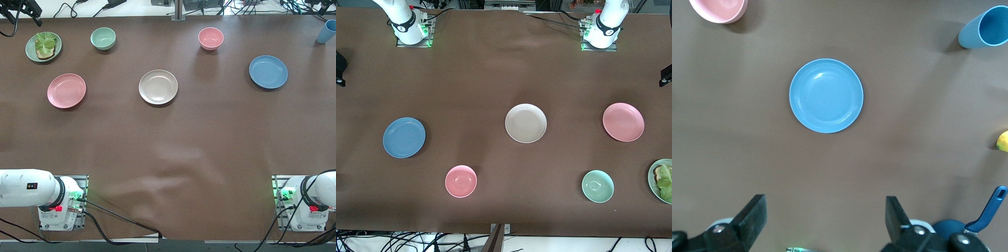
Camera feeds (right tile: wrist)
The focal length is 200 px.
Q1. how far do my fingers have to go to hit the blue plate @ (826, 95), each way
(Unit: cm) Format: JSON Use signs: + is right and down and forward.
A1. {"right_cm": -2.6, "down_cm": -10.0, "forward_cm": 41.0}

